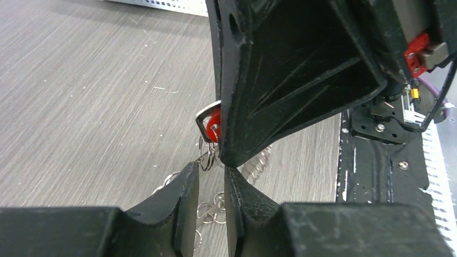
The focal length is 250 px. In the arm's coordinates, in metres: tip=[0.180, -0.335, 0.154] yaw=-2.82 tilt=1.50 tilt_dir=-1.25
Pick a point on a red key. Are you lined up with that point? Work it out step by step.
Red key: at (214, 123)
Spot straight below the gripper: (210, 168)
Error right in the picture ~ 0.002 m
Error up in the picture ~ 0.002 m
Picture right, in the arm's axes = (cos(yaw), sin(yaw)) = (cos(-2.82), sin(-2.82)) = (-0.949, -0.316)
Picture up, in the arm's axes = (-sin(yaw), cos(yaw)) = (0.316, -0.949)
Move = error right * picture right + error up * picture up = 0.002 * (-0.949, -0.316) + 0.002 * (0.316, -0.949) = (-0.001, -0.003) m
Target = tip + move = (0.180, -0.335) + (-0.001, -0.003) = (0.179, -0.338) m
Length of the move = sqrt((-0.001)**2 + (-0.003)**2) = 0.003 m
Lined up (within 0.02 m)? 0.003 < 0.02, so yes
